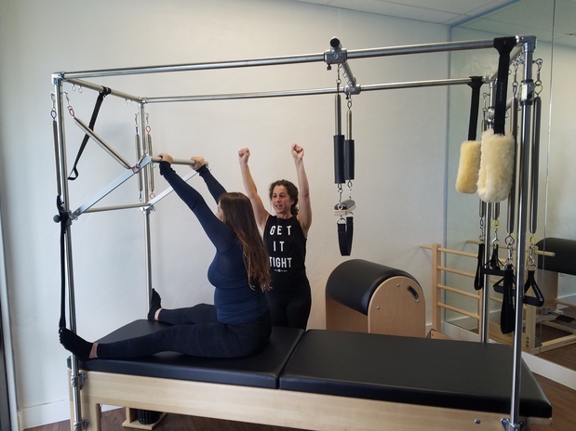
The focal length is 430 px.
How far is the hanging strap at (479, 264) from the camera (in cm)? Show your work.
Edge pixels: (482, 242), (477, 290)
Real size ≈ 28.0 cm
Apparent size = √((482 - 477)² + (290 - 242)²) = 48 px
Distance = focal length · real size / apparent size = 430 · 28.0 / 48 = 250.8 cm
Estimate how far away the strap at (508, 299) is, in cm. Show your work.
Edge pixels: (507, 264), (507, 334)
Real size ≈ 28.9 cm
Apparent size = 334 - 264 = 70 px
Distance = focal length · real size / apparent size = 430 · 28.9 / 70 = 177.5 cm
